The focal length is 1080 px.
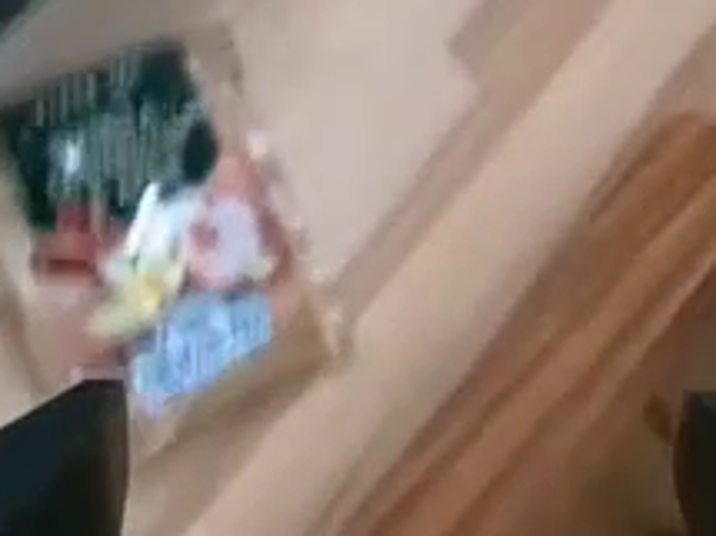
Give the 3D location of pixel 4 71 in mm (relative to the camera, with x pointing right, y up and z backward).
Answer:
(-68, 38, -205)

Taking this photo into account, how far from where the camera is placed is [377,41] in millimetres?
245

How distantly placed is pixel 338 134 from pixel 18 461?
0.542ft

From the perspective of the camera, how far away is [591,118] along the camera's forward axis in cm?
27.5

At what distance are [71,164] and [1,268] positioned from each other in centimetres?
2.4

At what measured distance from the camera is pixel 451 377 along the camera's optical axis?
256 mm

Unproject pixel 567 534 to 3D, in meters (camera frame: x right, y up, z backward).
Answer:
(0.051, -0.065, -0.265)

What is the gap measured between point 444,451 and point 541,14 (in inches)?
4.33

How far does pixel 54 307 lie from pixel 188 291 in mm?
27

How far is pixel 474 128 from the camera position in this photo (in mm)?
258

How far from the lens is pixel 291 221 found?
23.5cm

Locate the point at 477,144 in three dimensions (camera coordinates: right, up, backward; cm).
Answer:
(2.8, 2.9, -25.8)

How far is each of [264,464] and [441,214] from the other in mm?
71

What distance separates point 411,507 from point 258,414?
0.126ft

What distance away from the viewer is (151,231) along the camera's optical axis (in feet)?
0.713

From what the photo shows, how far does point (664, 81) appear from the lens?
0.287 meters

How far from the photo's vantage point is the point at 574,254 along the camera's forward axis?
268 millimetres

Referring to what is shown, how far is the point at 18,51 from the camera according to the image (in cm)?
20.6
